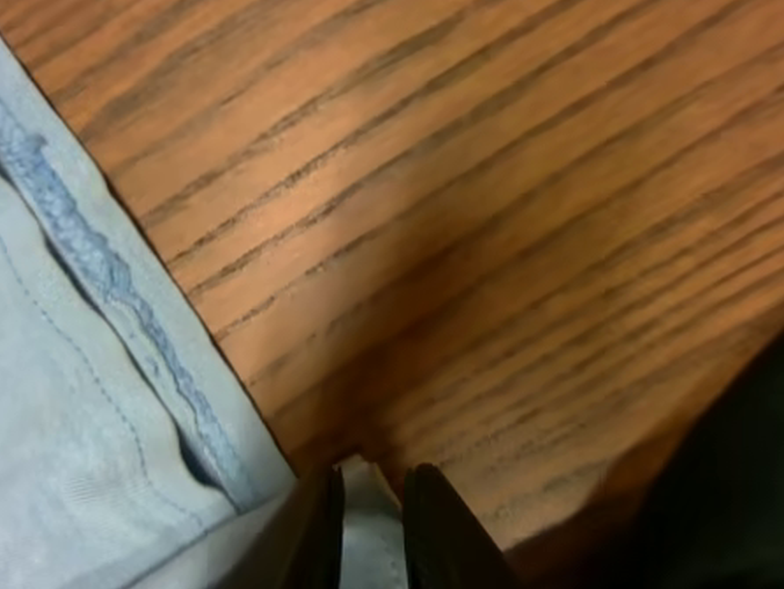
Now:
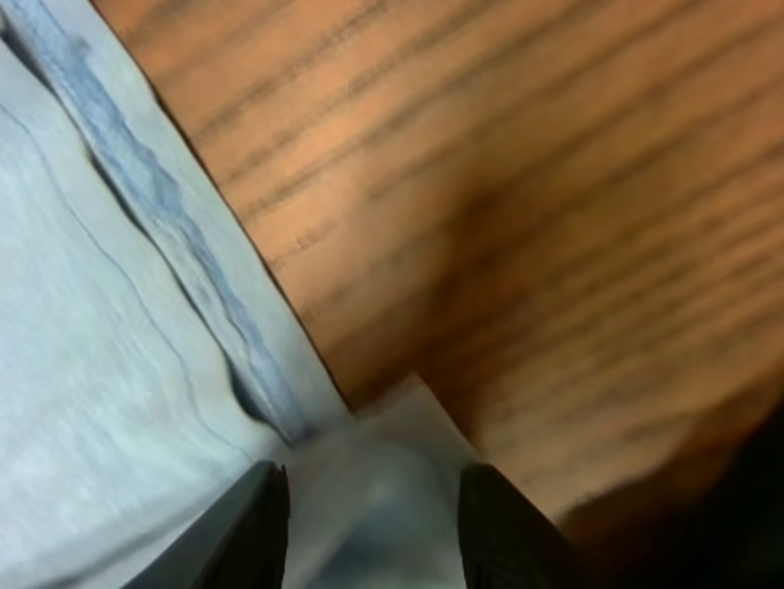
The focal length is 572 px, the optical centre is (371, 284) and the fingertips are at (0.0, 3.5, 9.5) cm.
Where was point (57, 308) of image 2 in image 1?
[12, 382]
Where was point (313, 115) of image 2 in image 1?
[253, 201]
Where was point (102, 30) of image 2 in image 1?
[58, 126]
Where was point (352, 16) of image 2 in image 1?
[285, 113]
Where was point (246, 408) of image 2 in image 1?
[196, 474]
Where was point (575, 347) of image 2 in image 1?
[495, 405]
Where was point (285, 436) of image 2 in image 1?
[234, 501]
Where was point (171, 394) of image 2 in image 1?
[123, 462]
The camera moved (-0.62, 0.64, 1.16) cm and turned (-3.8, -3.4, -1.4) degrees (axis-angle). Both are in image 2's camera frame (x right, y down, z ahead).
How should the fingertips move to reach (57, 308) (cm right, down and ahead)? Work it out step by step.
In image 1: (12, 382)
Lens distortion: small
Corrected for the turn = (12, 382) rotated by (3.8, 3.4, 1.4) degrees = (59, 333)
Parallax in y = 333 - 308 = 25 px
Pixels from centre = 333 - 284 = 49 px
Depth = (focal length * move down - pixels from centre * move ahead) / parallax = (572 * 0.64 - 49 * 1.16) / 25 = (366.08 - 56.84) / 25 = 309.24 / 25 = 12.4 cm
Right of the camera = (x - centre x) * depth / focal length = (57 - 371) * 12.4 / 572 = -6.8 cm
Down from the camera = (y - centre y) * depth / focal length = (308 - 284) * 12.4 / 572 = 0.5 cm
Offset = (right, down, depth) - fingertips = (-6.8, 0.5, 12.4) - (0.0, 3.5, 9.5) = (-6.8, -3.0, 2.9) cm
Between the fingers? no
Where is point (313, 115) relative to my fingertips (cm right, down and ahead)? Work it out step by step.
In image 1: (253, 201)
Lens distortion: small
Corrected for the turn = (253, 201) rotated by (3.8, 3.4, 1.4) degrees = (289, 160)
Parallax in y = 160 - 115 = 45 px
Pixels from centre = 160 - 284 = -124 px
Depth = (focal length * move down - pixels from centre * move ahead) / parallax = (572 * 0.64 - (-124) * 1.16) / 45 = (366.08 - (-143.84)) / 45 = 509.92 / 45 = 11.3 cm
Right of the camera = (x - centre x) * depth / focal length = (313 - 371) * 11.3 / 572 = -1.1 cm
Down from the camera = (y - centre y) * depth / focal length = (115 - 284) * 11.3 / 572 = -3.3 cm
Offset = (right, down, depth) - fingertips = (-1.1, -3.3, 11.3) - (0.0, 3.5, 9.5) = (-1.1, -6.8, 1.8) cm
Between the fingers? no
